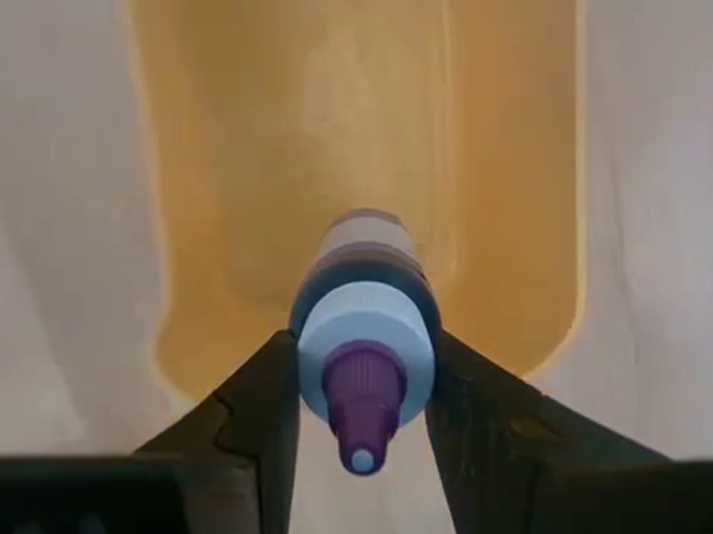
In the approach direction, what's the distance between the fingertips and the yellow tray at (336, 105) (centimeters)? 13.4 cm ahead.
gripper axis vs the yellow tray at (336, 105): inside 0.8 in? No
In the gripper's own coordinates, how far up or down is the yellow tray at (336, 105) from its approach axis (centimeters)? Move 4.8 cm up.
